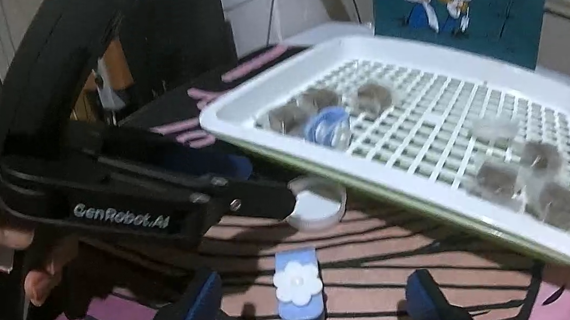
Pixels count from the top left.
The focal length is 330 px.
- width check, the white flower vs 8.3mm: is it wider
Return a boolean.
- true
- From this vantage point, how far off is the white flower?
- The depth is 143mm.
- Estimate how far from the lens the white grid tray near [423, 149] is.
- Close to 231mm.
